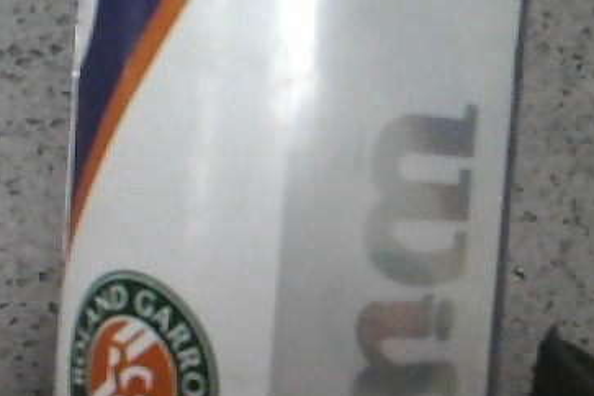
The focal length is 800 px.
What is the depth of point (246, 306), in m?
0.101
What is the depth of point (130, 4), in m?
0.105
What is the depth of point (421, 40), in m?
0.101
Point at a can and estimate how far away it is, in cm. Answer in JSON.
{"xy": [301, 9], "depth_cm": 9.8}
